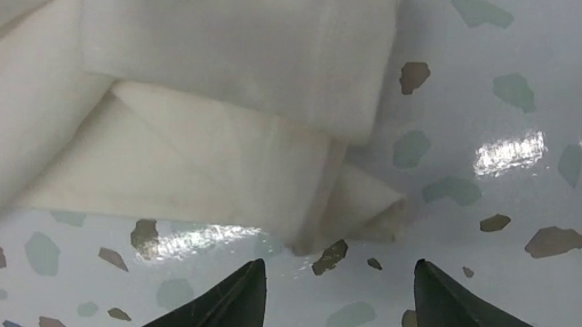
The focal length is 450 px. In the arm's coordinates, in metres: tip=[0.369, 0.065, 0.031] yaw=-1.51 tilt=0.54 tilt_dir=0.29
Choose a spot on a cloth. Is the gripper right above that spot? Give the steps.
Cloth: at (248, 145)
Where the gripper would land: (346, 248)
Gap right in the image ≈ -0.029 m
Gap up in the image ≈ 0.041 m
Image right, in the arm's axes = (cos(yaw), sin(yaw)) = (cos(-1.51), sin(-1.51)) = (0.061, -0.998)
Image up, in the arm's axes = (-sin(yaw), cos(yaw)) = (0.998, 0.061)
Move = gap right * image right + gap up * image up = -0.029 * (0.061, -0.998) + 0.041 * (0.998, 0.061) = (0.039, 0.031) m
New position = tip + move = (0.369, 0.065) + (0.039, 0.031) = (0.408, 0.096) m
Length of the move = sqrt(0.039^2 + 0.031^2) = 0.050 m
Lined up (within 0.02 m)? 0.050 >= 0.02, so no
